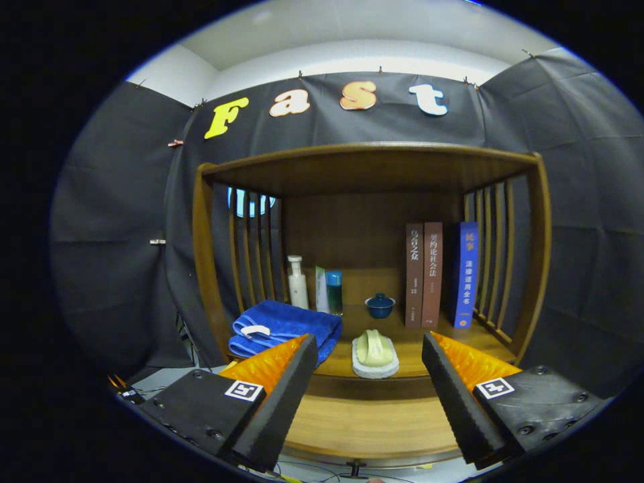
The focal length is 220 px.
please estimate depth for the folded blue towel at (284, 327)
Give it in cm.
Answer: 36.5 cm from the camera.
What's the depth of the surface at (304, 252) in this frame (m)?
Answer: 0.635 m, roughly.
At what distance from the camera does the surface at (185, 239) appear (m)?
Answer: Roughly 1.074 m.
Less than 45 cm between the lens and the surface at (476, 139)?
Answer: no
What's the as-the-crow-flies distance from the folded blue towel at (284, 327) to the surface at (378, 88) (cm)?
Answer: About 127.5 cm.
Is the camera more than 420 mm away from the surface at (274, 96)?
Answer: yes
